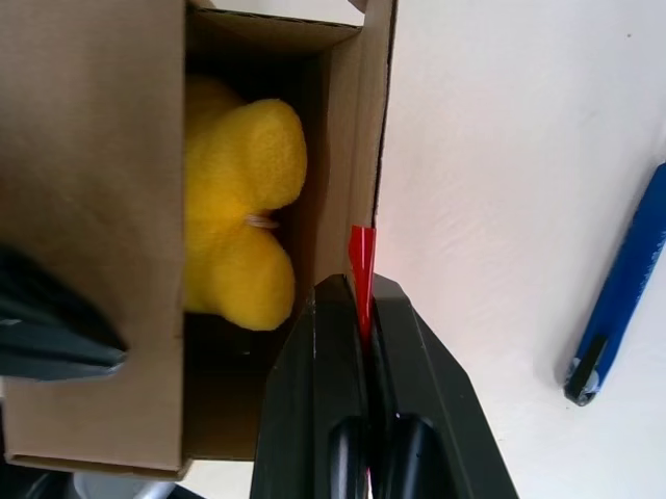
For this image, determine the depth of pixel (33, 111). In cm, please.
Depth: 9.2cm.
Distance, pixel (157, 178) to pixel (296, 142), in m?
The distance is about 0.039m.
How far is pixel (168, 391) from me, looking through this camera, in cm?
Roughly 10.4cm.
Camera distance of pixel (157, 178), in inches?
3.9in, roughly.
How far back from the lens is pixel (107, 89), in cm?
It's roughly 9.1cm from the lens.
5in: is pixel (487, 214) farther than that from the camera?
Yes
